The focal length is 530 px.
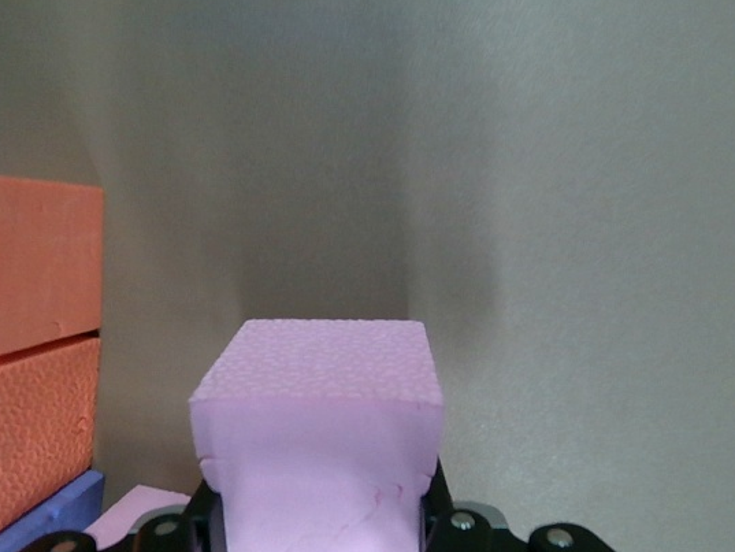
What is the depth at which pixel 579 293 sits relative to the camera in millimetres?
201

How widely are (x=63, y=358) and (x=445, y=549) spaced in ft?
0.552

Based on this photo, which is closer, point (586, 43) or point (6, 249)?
point (6, 249)

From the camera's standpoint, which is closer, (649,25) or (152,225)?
(649,25)

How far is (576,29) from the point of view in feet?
0.638

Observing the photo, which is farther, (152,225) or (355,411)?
(152,225)

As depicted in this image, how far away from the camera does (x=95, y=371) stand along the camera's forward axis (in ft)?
0.738

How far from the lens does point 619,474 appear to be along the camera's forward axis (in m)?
0.205

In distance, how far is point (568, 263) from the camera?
0.201 metres

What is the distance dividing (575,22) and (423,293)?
115 mm

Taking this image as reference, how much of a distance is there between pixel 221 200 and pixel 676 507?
0.709ft

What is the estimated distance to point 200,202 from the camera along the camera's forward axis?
0.217 meters

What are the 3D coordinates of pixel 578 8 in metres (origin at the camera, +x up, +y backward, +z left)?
(0.098, -0.194, -0.077)

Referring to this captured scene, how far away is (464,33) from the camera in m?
0.199

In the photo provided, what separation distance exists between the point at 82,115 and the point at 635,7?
22.1cm

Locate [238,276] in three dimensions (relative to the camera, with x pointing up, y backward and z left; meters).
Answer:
(0.000, -0.217, 0.053)

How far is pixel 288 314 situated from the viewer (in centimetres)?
21.6

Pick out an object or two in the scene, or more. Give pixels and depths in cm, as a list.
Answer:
- small pink foam cube (319,469): 12.7 cm
